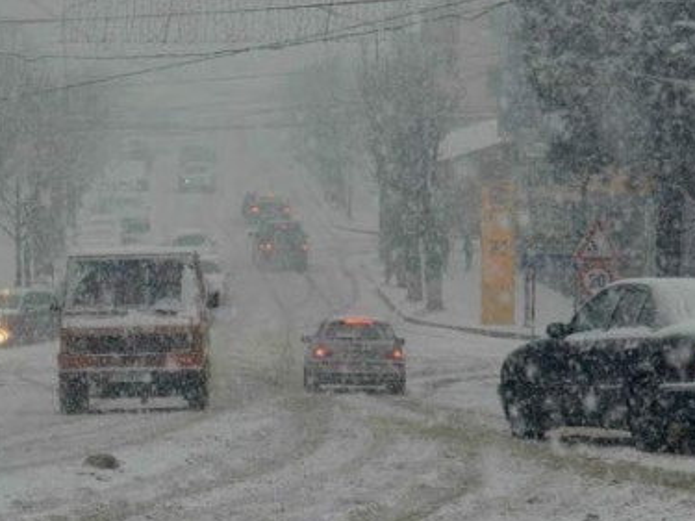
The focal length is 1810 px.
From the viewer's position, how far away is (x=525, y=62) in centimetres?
4623

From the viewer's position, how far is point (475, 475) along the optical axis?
543 inches

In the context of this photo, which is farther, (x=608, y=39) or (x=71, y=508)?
(x=608, y=39)

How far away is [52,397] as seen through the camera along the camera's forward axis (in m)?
30.3

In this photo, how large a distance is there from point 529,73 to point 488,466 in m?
31.6

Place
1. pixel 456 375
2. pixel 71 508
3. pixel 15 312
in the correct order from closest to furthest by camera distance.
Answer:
pixel 71 508 < pixel 456 375 < pixel 15 312

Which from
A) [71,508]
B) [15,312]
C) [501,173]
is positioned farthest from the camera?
[501,173]

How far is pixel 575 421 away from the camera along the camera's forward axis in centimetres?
1657

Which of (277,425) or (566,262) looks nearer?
(277,425)

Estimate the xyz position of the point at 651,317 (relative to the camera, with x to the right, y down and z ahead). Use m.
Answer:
(2.59, 0.49, 15.45)

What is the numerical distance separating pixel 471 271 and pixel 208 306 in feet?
180

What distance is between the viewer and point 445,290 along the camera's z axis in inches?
2887

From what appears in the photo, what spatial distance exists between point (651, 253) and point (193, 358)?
124 ft

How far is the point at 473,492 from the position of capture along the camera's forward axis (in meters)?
12.5

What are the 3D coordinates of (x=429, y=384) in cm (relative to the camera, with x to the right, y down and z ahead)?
(148, 226, 3294)

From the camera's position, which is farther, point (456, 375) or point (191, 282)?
point (456, 375)

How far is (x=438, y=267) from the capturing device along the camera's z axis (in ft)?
211

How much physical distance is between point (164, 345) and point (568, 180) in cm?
3371

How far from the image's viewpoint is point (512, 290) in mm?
56566

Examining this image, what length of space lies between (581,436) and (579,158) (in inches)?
1045

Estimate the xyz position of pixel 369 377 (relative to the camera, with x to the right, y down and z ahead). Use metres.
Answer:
(0.36, 1.91, 29.67)

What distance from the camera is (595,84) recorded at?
4250 cm

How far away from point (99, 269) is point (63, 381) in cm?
161
